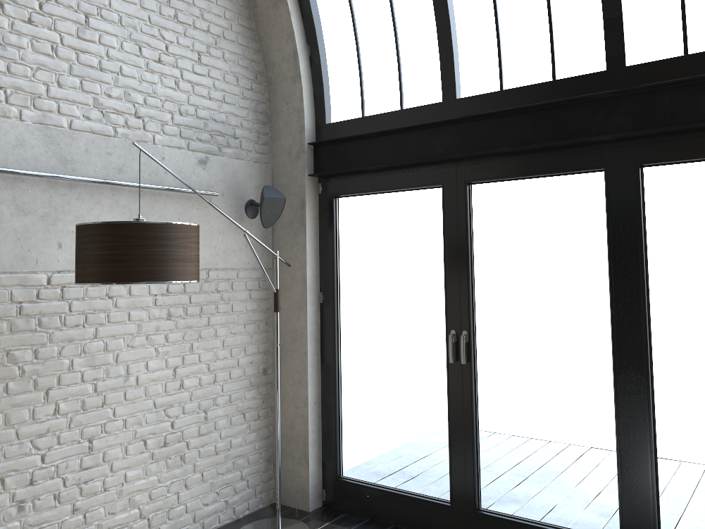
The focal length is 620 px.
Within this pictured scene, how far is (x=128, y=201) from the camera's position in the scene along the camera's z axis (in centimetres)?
372

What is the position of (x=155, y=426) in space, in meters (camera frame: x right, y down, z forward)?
(-1.20, 0.99, 3.87)

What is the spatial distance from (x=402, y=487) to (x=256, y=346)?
5.39 feet

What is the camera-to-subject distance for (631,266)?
3.35 m

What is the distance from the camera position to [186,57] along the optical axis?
4.07m

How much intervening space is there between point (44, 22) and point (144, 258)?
63.4 inches

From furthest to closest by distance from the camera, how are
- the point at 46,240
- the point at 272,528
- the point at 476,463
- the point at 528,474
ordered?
the point at 528,474 > the point at 272,528 > the point at 476,463 > the point at 46,240

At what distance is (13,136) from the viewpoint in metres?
3.17

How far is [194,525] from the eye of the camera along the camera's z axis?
4.11 metres

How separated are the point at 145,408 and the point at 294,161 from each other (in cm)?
198

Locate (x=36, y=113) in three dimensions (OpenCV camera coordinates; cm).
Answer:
(-168, -80, 328)

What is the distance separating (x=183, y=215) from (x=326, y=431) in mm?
1857

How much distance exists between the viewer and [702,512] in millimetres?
4408

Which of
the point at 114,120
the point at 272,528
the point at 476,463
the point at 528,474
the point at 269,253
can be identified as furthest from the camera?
the point at 528,474

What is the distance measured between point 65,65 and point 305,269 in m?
2.04

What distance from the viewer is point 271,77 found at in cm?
466

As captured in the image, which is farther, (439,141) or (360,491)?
(360,491)

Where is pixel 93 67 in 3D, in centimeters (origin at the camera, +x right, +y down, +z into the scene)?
(-150, -114, 353)

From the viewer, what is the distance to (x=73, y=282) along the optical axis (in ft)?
11.3

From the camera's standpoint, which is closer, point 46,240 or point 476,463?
point 46,240

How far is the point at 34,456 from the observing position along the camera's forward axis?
3277 mm

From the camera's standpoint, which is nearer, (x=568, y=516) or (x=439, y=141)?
(x=439, y=141)

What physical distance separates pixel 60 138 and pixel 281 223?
172 cm
